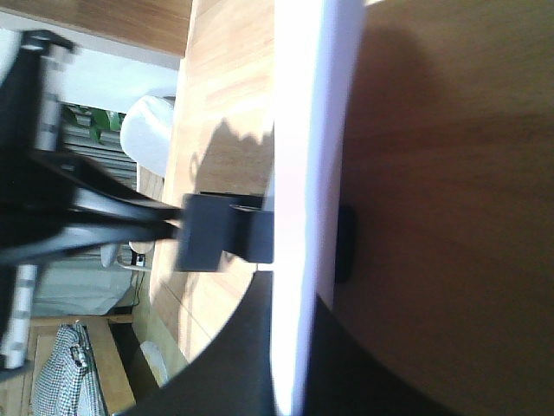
**i need the depth for pixel (177, 291)
a) 43.9 cm b) 67.0 cm**
a

**i need the depth for pixel (366, 353)
a) 74.5 cm b) 7.8 cm c) 16.6 cm d) 35.1 cm**
b

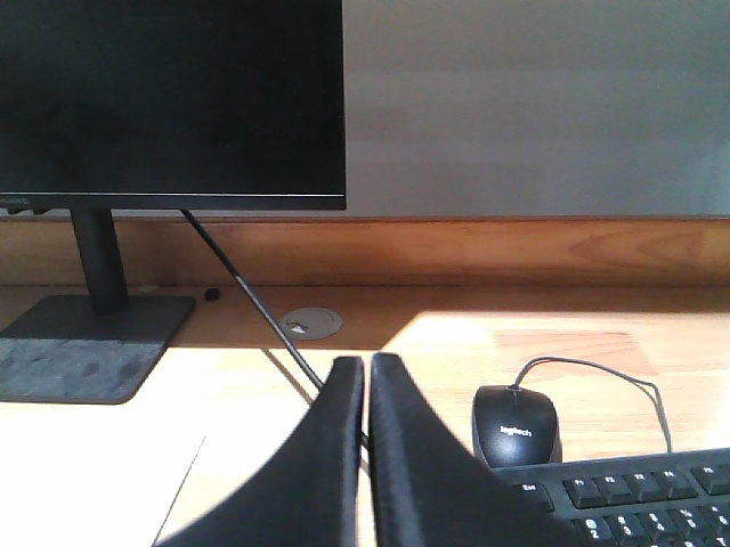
**i need the depth for pixel (112, 452)
a) 19.5 cm b) 40.8 cm**
b

**i need the depth for pixel (607, 398)
a) 46.7 cm b) 222.3 cm c) 101.9 cm d) 21.4 cm**
a

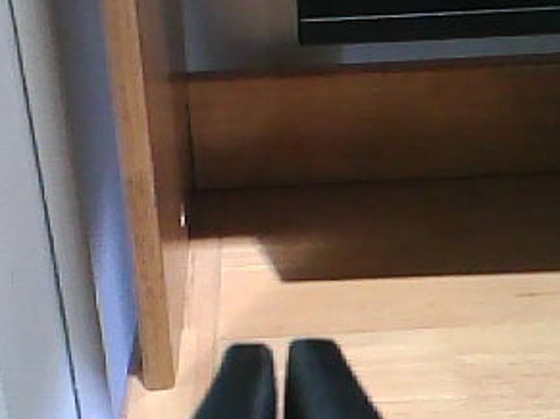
**i need the depth for pixel (547, 72)
a) 35.3 cm b) 63.0 cm**
b

**i need the depth for pixel (76, 231)
a) 53.9 cm b) 95.9 cm**
a

